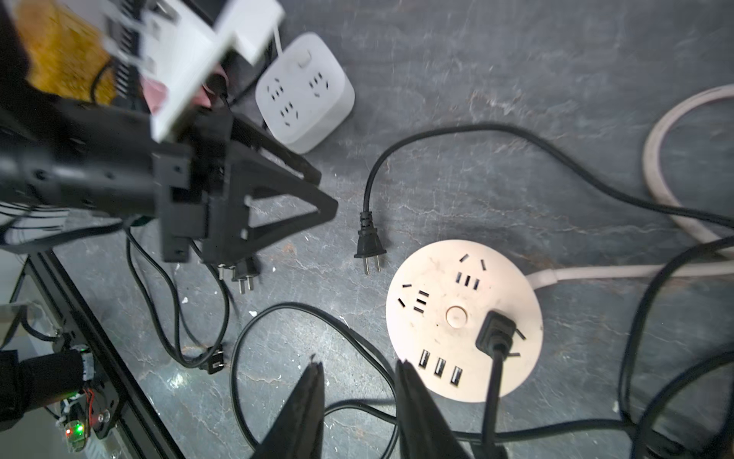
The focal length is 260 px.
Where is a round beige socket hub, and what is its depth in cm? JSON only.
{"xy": [457, 281], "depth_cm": 19.3}
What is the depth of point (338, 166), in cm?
27.6
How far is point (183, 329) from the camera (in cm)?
33.4
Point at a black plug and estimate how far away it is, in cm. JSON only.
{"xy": [371, 247], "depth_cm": 23.8}
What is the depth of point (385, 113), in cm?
26.4
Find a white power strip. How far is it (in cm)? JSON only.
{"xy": [304, 91], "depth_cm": 26.8}
